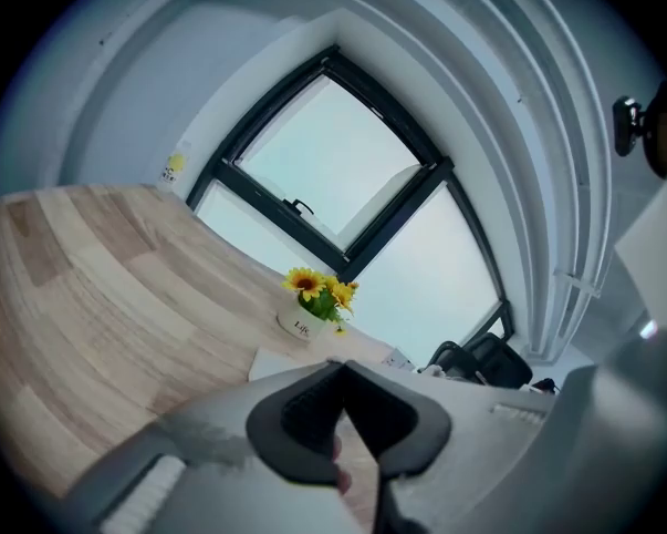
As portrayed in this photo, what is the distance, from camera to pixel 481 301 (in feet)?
4.297

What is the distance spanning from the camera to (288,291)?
0.562m

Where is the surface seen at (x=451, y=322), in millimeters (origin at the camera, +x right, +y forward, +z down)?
(1119, 1323, 519)

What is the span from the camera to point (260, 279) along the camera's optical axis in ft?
1.643

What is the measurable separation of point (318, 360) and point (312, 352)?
24 mm

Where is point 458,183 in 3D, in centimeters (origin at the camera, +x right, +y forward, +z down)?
(79.2, 85.8, -54.6)

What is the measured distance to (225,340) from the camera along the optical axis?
251 millimetres

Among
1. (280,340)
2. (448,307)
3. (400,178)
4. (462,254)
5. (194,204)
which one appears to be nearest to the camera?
(280,340)

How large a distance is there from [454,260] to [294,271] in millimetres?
1232

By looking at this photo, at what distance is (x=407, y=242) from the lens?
100.4 centimetres

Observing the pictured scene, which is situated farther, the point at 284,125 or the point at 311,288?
the point at 284,125

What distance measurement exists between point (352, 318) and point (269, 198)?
90.7cm

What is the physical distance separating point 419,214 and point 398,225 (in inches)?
9.20

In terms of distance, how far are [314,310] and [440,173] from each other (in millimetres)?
1001

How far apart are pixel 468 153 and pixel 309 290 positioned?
3.359 ft

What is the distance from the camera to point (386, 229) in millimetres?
858

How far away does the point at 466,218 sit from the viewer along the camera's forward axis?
39.22 inches

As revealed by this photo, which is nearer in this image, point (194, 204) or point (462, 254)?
point (194, 204)

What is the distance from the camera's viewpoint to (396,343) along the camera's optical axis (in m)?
1.283

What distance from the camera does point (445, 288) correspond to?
117.0cm

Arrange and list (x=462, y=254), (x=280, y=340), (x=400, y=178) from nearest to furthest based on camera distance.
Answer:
(x=280, y=340) → (x=400, y=178) → (x=462, y=254)

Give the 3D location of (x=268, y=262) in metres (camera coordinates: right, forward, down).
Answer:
(-0.371, 0.916, -0.030)

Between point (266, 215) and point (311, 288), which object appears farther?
point (266, 215)
